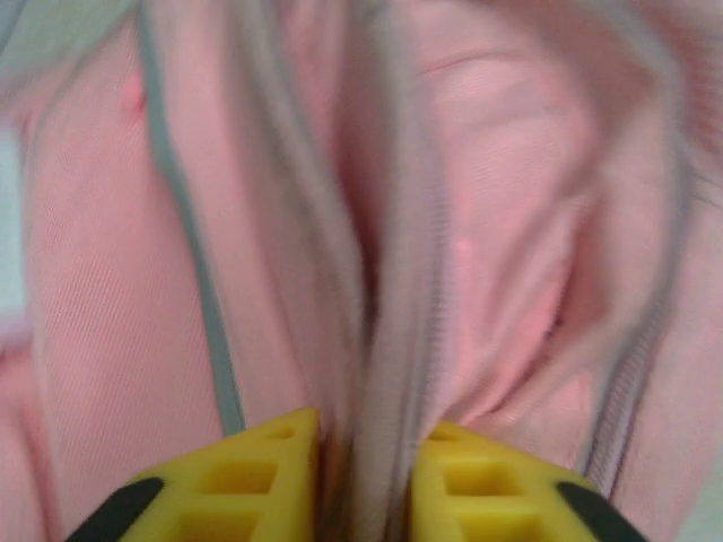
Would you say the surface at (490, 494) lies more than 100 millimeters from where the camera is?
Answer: no
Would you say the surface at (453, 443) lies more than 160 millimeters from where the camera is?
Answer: no
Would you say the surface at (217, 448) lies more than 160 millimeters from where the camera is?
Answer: no
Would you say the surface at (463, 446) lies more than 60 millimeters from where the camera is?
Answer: yes
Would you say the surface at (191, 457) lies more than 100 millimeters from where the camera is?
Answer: no
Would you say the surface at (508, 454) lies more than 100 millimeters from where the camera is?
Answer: no
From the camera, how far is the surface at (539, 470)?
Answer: ~68 millimeters
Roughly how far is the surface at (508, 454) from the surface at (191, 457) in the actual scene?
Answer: ~52 millimeters
